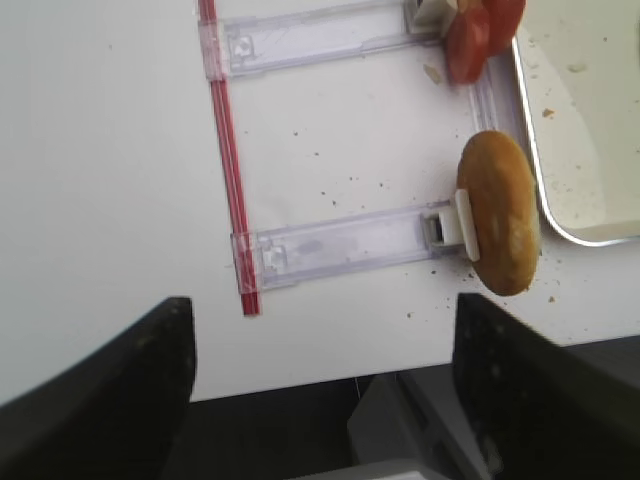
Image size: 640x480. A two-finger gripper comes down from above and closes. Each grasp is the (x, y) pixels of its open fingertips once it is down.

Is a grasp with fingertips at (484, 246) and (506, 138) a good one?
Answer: No

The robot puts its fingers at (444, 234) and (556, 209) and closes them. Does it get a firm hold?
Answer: Yes

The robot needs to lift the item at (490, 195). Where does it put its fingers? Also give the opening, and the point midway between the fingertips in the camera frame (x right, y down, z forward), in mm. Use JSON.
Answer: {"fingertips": [[457, 272], [535, 133]], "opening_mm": 82, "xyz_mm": [90, -7, 252]}

